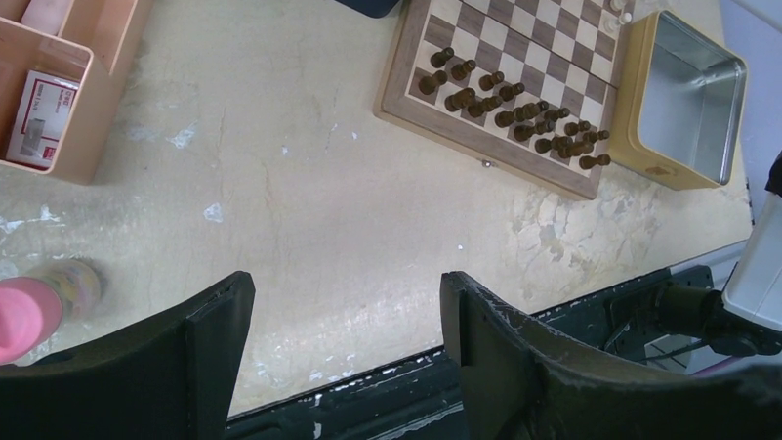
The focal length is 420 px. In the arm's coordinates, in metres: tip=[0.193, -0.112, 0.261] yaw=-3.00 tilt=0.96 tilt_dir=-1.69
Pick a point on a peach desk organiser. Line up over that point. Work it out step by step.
Peach desk organiser: at (1, 49)
Going straight down, the gripper lands at: (267, 256)
Offset right in the image ≈ -0.180 m
Offset up in the image ≈ 0.137 m
Image right, in the arm's axes = (cos(yaw), sin(yaw)) = (cos(-3.00), sin(-3.00)) = (-0.990, -0.141)
Image up, in the arm's axes = (-sin(yaw), cos(yaw)) = (0.141, -0.990)
Move = offset right × image right + offset up × image up = -0.180 × (-0.990, -0.141) + 0.137 × (0.141, -0.990) = (0.198, -0.110) m
Target = tip + move = (0.193, -0.112) + (0.198, -0.110) = (0.391, -0.222) m
Length of the move = √(0.198² + (-0.110)²) = 0.227 m
Lined up before the move (within 0.02 m)? 0.227 ≥ 0.02, so no
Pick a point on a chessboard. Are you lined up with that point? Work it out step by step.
Chessboard: at (533, 36)
Going straight down, the gripper lands at: (267, 256)
Offset right in the image ≈ 0.282 m
Offset up in the image ≈ 0.245 m
Image right, in the arm's axes = (cos(yaw), sin(yaw)) = (cos(-3.00), sin(-3.00)) = (-0.990, -0.141)
Image up, in the arm's axes = (-sin(yaw), cos(yaw)) = (0.141, -0.990)
Move = offset right × image right + offset up × image up = 0.282 × (-0.990, -0.141) + 0.245 × (0.141, -0.990) = (-0.245, -0.282) m
Target = tip + move = (0.193, -0.112) + (-0.245, -0.282) = (-0.052, -0.394) m
Length of the move = √((-0.245)² + (-0.282)²) = 0.374 m
Lined up (within 0.02 m)? 0.374 ≥ 0.02, so no
